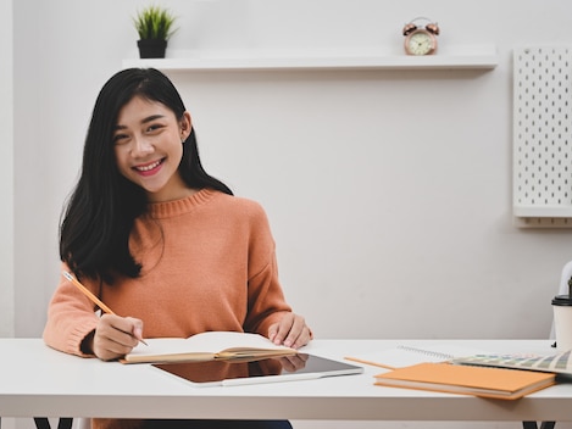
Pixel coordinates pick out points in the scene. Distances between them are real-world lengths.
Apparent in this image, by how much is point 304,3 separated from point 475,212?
104 cm

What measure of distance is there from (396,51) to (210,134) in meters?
0.78

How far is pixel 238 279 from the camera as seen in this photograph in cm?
197

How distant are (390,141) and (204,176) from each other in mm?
1272

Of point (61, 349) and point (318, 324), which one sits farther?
point (318, 324)

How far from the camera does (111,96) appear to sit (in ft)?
6.09

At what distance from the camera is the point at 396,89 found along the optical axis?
317cm

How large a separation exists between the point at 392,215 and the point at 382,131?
32 cm

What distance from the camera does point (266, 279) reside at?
6.59 ft

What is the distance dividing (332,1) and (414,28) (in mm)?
341

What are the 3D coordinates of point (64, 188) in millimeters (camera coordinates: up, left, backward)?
(103, 874, -3275)

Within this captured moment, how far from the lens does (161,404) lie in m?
1.24

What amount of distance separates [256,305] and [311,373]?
0.66 m

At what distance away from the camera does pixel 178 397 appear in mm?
1237

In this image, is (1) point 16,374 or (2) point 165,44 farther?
(2) point 165,44

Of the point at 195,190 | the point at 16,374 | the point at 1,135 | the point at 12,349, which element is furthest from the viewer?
the point at 1,135

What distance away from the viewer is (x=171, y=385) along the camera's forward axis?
4.28ft

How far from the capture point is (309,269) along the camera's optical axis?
3.21 m

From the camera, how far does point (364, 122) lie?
3.18 meters

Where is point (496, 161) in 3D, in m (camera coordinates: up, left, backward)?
(0.20, -0.81, -3.17)

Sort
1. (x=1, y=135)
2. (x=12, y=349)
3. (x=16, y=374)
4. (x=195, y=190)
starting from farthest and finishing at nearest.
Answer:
1. (x=1, y=135)
2. (x=195, y=190)
3. (x=12, y=349)
4. (x=16, y=374)

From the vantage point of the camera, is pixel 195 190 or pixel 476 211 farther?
pixel 476 211

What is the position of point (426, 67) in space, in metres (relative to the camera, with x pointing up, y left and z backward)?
(0.54, -0.52, -3.08)
